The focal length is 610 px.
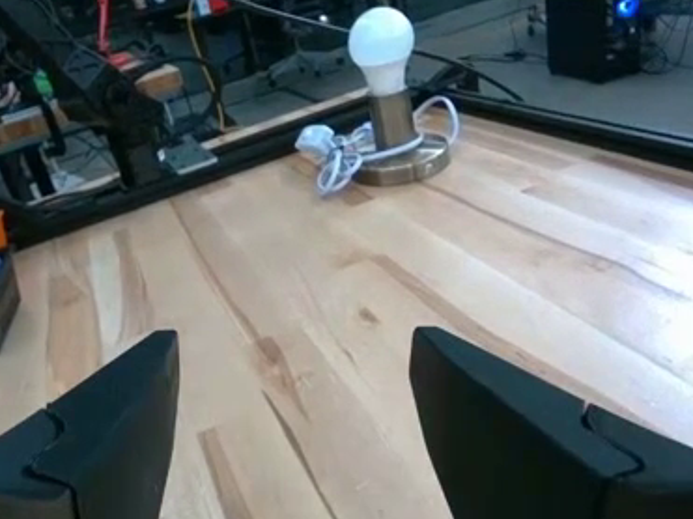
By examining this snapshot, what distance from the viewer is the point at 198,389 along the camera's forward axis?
14.29 inches

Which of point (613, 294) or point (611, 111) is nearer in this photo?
point (613, 294)

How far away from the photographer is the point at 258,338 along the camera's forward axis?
40.2 cm

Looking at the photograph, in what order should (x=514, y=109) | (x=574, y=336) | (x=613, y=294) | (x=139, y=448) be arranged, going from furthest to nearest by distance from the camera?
(x=514, y=109), (x=613, y=294), (x=574, y=336), (x=139, y=448)

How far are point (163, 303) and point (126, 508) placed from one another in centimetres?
41.3

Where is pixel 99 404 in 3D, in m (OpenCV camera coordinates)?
(-0.031, 0.018, 0.073)

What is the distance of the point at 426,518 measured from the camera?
0.858 feet

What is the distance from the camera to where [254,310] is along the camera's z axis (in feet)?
1.419

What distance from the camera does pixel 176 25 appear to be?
12.032 ft

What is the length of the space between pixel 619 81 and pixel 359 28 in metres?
3.169

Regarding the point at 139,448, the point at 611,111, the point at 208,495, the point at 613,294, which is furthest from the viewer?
the point at 611,111

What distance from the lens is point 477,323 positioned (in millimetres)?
375

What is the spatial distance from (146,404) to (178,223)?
55.8 cm

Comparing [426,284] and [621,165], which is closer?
[426,284]

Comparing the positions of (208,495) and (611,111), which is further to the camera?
(611,111)

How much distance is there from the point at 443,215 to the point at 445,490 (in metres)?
0.425

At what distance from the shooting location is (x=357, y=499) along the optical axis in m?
0.275

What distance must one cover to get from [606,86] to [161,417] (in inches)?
142.24

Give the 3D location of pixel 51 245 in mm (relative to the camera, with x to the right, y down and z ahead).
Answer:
(-323, -15, 629)

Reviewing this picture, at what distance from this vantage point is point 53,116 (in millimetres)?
1491

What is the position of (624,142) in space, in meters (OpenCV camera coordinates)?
(0.229, -0.098, 0.550)

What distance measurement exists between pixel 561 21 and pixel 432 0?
1.592m

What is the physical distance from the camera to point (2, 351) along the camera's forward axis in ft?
1.459
